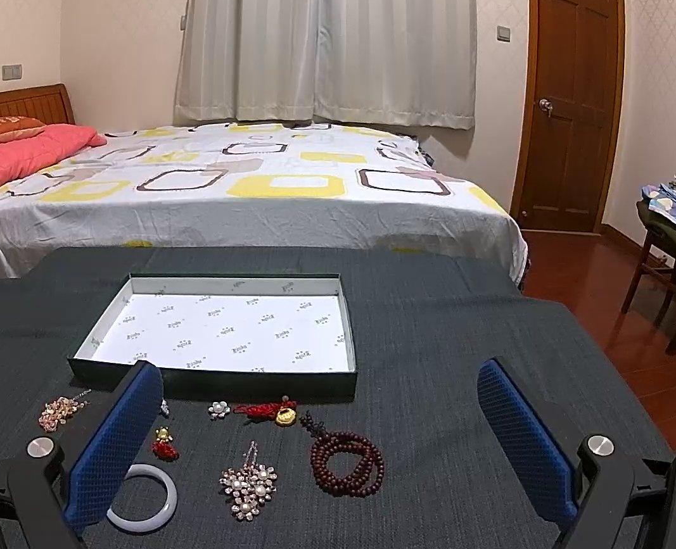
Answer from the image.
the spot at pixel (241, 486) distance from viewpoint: 0.28 m
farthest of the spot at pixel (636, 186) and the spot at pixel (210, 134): the spot at pixel (636, 186)
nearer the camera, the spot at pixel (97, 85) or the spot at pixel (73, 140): the spot at pixel (73, 140)
